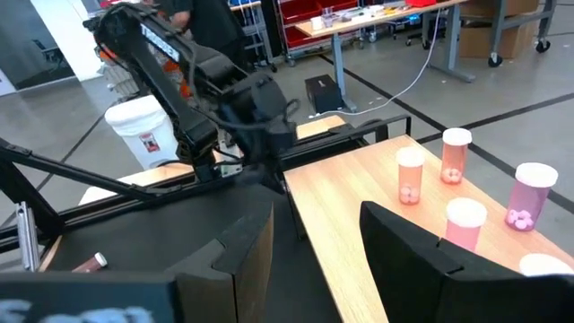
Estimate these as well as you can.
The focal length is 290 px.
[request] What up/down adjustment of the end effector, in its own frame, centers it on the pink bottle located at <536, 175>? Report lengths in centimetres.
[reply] It's 3.8 cm down in the gripper's frame.
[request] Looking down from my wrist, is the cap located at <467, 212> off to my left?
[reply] no
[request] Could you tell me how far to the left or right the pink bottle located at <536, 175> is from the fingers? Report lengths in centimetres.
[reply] My estimate is 19.7 cm to the right.
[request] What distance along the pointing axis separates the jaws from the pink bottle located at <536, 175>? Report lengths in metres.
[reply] Still 0.125 m.
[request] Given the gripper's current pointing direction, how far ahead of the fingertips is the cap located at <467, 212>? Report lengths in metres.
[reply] That'd be 0.101 m.
